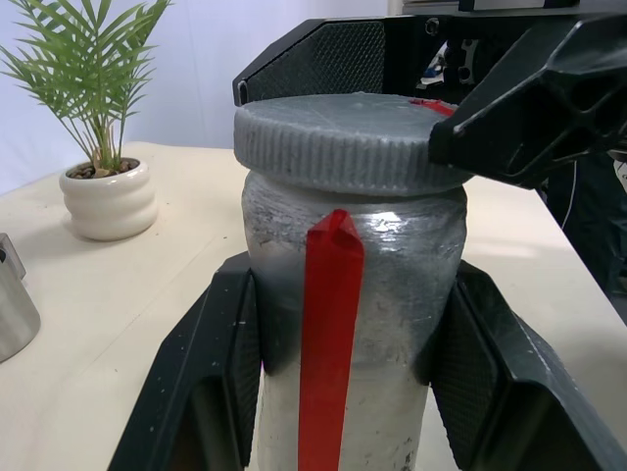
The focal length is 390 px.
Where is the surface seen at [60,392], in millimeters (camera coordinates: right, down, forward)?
(-188, 117, 281)

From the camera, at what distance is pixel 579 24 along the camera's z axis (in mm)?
65

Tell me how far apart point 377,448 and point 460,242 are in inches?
1.84

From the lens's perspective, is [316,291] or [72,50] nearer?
[316,291]

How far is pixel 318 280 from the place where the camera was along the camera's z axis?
6.1cm

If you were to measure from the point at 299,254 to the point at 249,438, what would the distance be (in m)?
0.036

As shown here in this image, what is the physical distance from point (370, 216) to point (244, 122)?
0.027 metres

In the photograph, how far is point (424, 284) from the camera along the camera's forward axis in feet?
0.217

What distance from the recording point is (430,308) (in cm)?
6.9

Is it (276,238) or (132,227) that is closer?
(276,238)

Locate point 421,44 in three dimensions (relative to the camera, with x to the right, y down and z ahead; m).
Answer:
(0.034, -0.059, 0.119)

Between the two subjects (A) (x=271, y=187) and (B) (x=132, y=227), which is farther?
(B) (x=132, y=227)

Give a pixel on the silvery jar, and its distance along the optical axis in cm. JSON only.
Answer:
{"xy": [391, 286], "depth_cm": 6.4}

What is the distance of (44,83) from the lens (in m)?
0.397

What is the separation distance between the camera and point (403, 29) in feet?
0.376

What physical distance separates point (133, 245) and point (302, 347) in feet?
1.501

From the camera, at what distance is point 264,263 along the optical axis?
0.234ft

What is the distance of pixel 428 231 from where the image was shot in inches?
2.50
